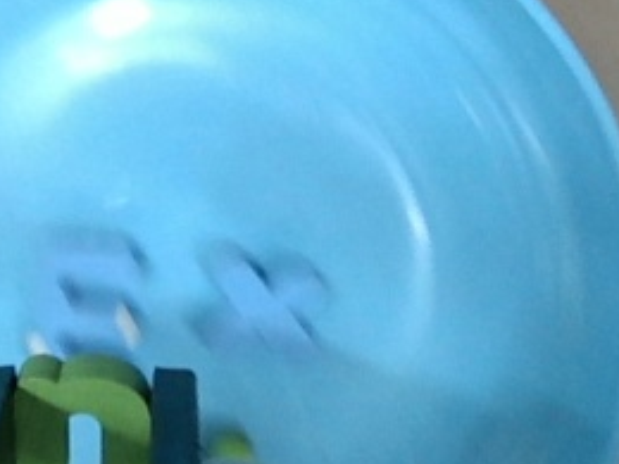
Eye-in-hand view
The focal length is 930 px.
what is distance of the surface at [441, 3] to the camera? In this image, the depth of the surface at [441, 3] is roughly 19.9 centimeters.
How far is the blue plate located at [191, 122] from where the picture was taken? The picture puts the blue plate located at [191, 122] at a depth of 20.9 centimeters.
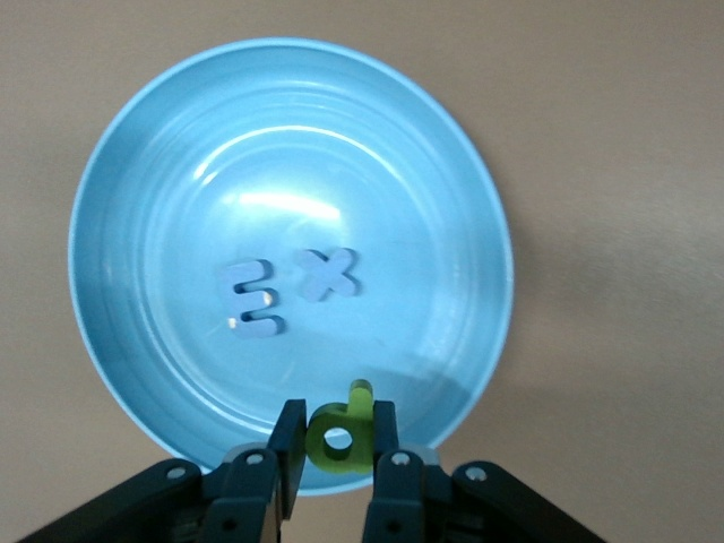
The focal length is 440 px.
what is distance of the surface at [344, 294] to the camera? In this image, the depth of the surface at [344, 294] is roughly 20.3 centimeters.
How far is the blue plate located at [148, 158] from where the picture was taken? The picture puts the blue plate located at [148, 158] at a depth of 20.1 centimeters.
